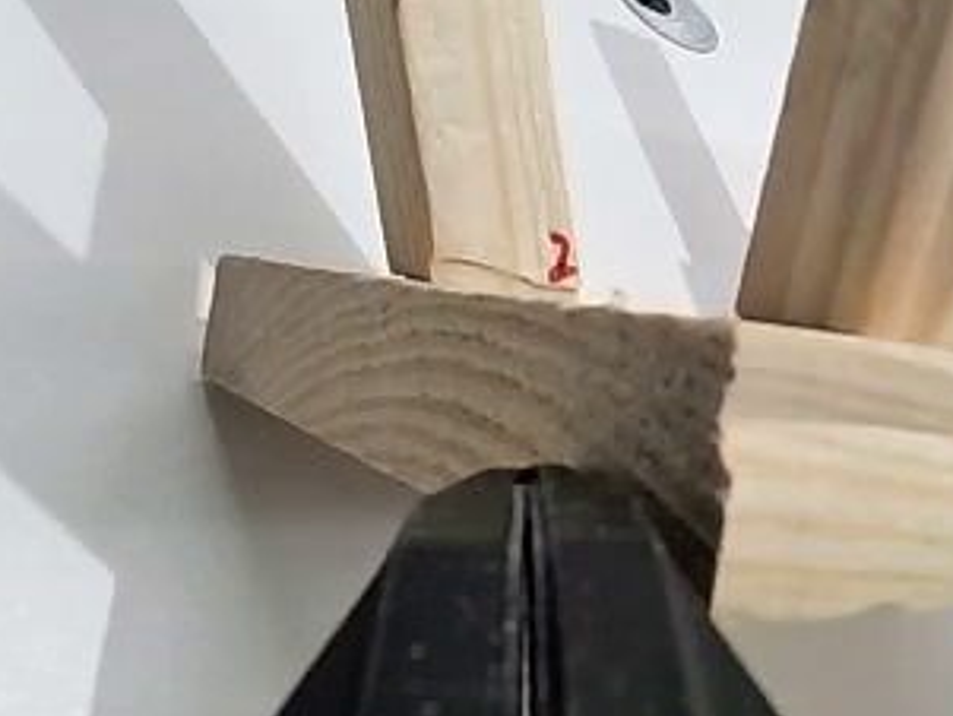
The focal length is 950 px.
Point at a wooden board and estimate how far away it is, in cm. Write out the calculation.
Location: (859, 473)
Opposite edges: (822, 613), (858, 340)
Span in the image = sqrt((858 - 822)^2 + (613 - 340)^2) = 275 px
Real span ≈ 2.5 cm
Distance from the camera = focal length * real span / span in the image = 950 * 2.5 / 275 = 8.6 cm
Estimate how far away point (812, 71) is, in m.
0.102
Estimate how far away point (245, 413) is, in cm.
19.4
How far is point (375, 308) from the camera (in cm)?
13.7
